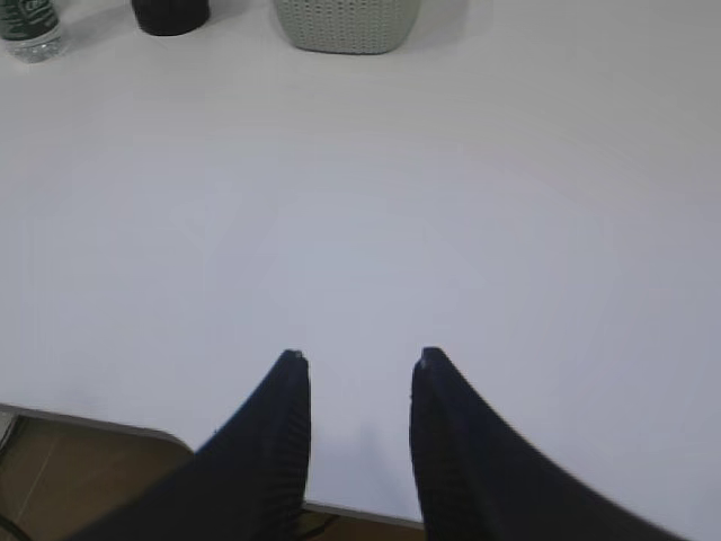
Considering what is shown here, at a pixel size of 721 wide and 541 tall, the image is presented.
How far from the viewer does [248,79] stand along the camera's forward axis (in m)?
0.539

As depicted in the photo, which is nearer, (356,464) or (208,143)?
(356,464)

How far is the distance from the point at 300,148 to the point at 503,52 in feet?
0.754

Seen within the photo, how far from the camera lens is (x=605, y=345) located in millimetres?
346

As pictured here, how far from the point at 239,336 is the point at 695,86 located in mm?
449

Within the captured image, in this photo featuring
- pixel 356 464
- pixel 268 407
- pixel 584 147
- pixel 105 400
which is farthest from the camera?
pixel 584 147

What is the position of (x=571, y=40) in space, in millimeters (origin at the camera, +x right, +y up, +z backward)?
(207, 207, -550)

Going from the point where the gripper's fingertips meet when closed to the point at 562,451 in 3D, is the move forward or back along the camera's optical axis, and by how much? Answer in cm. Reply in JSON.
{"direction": "forward", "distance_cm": 18.7}

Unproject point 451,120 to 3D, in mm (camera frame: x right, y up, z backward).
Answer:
(78, 113, -486)

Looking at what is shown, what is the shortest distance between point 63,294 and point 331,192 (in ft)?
0.678

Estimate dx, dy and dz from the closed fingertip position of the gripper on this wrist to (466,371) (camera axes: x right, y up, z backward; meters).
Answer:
(0.065, -0.050, -0.219)

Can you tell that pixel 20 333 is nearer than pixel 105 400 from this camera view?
No

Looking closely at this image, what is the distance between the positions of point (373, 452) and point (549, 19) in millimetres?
476

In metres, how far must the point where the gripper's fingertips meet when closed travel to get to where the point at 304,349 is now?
0.240

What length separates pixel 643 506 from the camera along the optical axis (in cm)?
29.0

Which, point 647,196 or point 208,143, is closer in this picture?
point 647,196

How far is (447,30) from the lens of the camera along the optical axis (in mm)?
574

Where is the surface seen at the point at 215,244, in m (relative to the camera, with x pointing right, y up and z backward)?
(-0.110, 0.004, -0.413)

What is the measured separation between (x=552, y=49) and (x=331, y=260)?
325 mm

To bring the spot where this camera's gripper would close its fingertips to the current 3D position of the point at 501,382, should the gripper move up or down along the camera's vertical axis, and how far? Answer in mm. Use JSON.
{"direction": "down", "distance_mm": 55}

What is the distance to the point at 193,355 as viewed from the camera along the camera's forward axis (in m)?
0.357

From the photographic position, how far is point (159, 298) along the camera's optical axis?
1.266 feet

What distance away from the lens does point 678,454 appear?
30.5 centimetres

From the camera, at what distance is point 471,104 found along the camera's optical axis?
1.633 ft

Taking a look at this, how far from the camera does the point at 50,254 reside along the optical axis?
0.416 m

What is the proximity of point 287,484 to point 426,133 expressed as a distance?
41.6 cm

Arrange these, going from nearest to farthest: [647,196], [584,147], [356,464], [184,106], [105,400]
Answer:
[356,464]
[105,400]
[647,196]
[584,147]
[184,106]
